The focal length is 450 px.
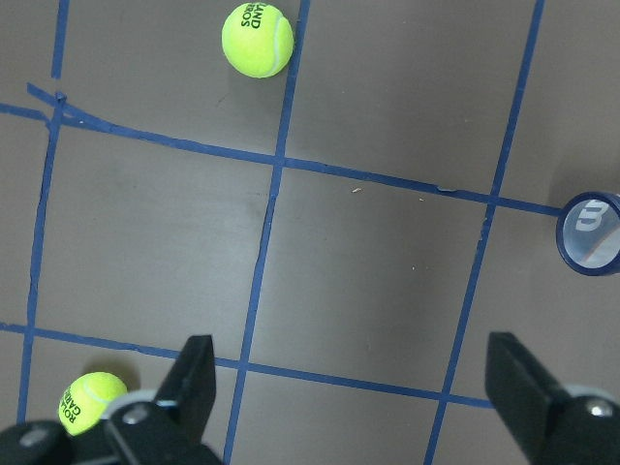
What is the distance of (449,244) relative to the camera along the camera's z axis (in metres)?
0.507

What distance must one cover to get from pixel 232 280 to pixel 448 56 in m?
0.334

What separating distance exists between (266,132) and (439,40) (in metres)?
0.204

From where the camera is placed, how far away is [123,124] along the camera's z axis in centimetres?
47.3

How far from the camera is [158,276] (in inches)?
19.69

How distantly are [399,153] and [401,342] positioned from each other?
215 millimetres

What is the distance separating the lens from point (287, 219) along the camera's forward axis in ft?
1.626

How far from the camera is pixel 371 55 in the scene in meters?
0.472

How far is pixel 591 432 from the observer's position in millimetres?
90

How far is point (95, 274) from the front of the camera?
19.58 inches

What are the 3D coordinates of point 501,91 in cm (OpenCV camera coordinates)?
(19.5, -14.9, 48.3)

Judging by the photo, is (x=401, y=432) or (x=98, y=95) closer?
(x=98, y=95)

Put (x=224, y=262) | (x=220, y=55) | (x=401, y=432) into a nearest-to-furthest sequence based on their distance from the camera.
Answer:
(x=220, y=55), (x=224, y=262), (x=401, y=432)

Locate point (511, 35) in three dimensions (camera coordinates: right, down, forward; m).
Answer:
(0.203, -0.205, 0.474)

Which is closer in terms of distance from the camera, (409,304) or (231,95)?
(231,95)

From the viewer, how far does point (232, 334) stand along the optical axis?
1.687ft

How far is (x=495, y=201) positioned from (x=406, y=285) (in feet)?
0.442

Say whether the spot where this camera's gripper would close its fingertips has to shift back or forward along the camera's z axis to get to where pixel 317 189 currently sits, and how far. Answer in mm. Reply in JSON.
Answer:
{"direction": "forward", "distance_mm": 332}

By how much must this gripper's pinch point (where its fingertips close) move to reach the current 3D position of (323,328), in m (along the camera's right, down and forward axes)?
(-0.006, 0.073, 0.358)

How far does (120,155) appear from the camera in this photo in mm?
478

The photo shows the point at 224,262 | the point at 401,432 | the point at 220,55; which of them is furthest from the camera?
the point at 401,432

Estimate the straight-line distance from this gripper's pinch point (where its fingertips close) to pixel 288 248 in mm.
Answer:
345

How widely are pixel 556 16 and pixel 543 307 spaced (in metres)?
0.317

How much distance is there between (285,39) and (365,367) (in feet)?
1.194

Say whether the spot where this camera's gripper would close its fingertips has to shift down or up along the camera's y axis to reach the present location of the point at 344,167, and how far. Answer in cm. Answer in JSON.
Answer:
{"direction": "up", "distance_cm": 10.7}

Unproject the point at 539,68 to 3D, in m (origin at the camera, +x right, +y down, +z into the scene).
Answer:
(0.235, -0.173, 0.480)

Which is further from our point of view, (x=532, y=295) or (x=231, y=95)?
(x=532, y=295)
